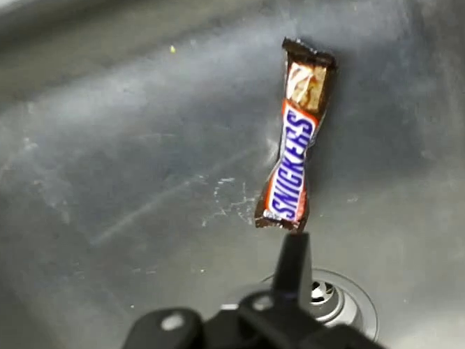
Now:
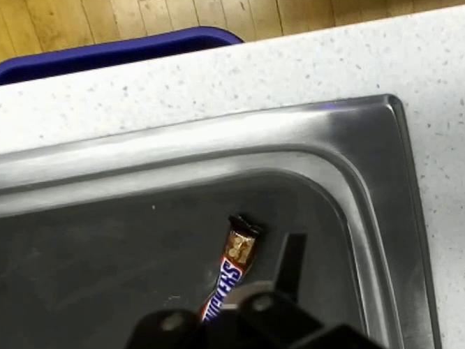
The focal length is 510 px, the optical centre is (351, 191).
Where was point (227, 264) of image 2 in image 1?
[292, 115]
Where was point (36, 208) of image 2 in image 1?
out of view
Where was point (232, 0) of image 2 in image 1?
out of view
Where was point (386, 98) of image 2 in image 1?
out of view
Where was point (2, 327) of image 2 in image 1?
[14, 251]
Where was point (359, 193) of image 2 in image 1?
out of view
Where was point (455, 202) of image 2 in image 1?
out of view
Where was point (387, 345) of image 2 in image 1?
out of view
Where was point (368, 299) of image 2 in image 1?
out of view
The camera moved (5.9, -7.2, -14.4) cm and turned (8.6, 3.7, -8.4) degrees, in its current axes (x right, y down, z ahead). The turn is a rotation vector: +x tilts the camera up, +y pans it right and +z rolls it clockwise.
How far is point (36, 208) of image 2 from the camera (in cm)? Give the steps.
Same point in image 1: out of view, so can't triangulate
Depth ≈ 33.5 cm
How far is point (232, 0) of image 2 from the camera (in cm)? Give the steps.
Same point in image 1: out of view, so can't triangulate
Depth ≈ 110.2 cm
